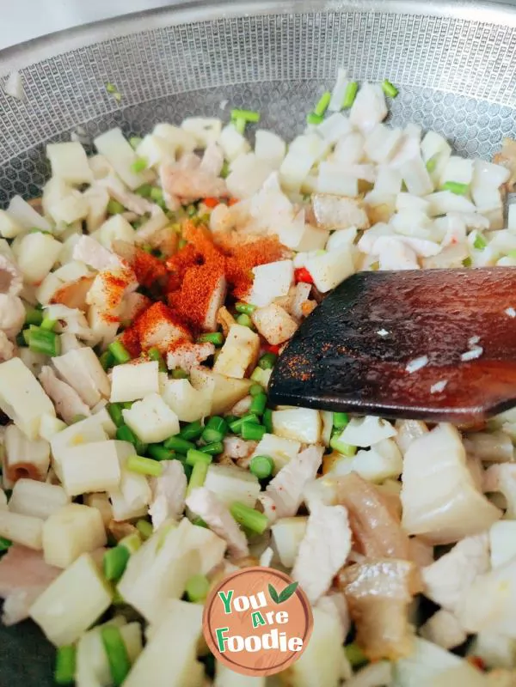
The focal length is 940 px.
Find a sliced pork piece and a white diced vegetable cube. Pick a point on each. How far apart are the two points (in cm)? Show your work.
Sliced pork piece: at (322, 550), depth ~ 27.4 cm
White diced vegetable cube: at (71, 602), depth ~ 27.0 cm
Gap across the image ~ 7.4 cm
Depth gap = 27.4 - 27.0 = 0.4 cm
Distance = sqrt(gap across the image**2 + depth gap**2) = sqrt(7.4**2 + 0.4**2) = 7.4 cm
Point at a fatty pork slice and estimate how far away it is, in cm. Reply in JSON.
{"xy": [381, 605], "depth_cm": 26.5}
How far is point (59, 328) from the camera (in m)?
0.339
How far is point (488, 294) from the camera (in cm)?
31.5
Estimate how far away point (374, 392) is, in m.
0.298
